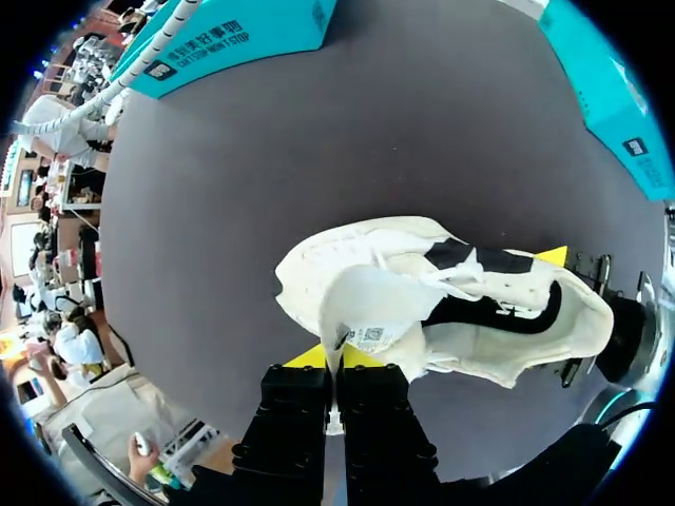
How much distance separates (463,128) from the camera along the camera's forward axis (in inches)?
6.84

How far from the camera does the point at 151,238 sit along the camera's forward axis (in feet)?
0.894

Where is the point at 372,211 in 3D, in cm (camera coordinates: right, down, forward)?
(3.4, -4.3, 20.3)

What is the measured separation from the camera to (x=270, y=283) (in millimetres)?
231

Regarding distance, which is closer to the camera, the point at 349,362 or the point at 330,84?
the point at 349,362

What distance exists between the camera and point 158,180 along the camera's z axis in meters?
0.259

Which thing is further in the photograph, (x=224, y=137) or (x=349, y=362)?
(x=224, y=137)

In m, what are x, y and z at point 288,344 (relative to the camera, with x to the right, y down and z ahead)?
(-0.053, 0.097, 0.235)

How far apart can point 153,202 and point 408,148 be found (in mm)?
375

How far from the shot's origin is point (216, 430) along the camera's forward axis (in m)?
0.298

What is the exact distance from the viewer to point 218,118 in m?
0.226

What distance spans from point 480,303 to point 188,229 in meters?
0.344

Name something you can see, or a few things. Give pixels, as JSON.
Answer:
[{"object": "cream-white shoe", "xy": [353, 258]}]

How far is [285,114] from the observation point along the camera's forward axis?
8.22 inches

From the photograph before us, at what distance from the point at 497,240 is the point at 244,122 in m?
0.312

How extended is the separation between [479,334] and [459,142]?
184mm

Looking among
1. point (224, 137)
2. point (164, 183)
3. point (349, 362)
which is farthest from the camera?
point (164, 183)

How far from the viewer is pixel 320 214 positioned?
21.3 cm
